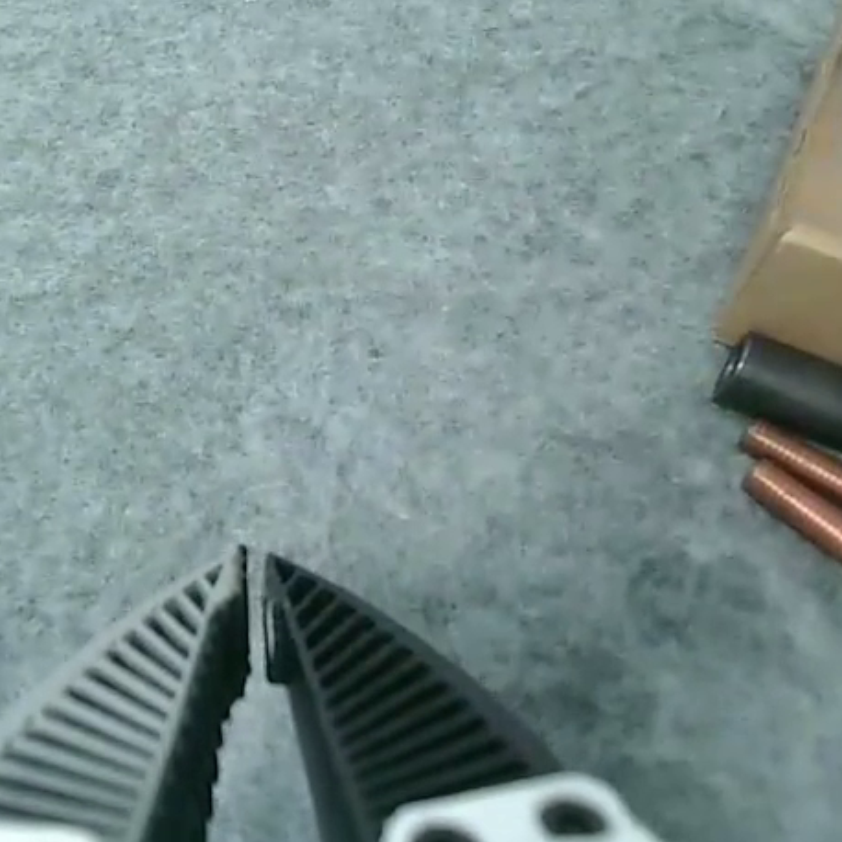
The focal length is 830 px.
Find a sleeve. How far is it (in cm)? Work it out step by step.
Location: (806, 390)
Endpoints: (793, 430), (821, 358)
Size in pixels = √((821 - 793)² + (430 - 358)²) = 77 px
Actual size ≈ 1.7 cm
Distance from the camera = focal length · actual size / size in pixels = 830 · 1.7 / 77 = 18.3 cm
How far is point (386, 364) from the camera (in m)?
0.21
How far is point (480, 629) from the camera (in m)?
0.18
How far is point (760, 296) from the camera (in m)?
0.18
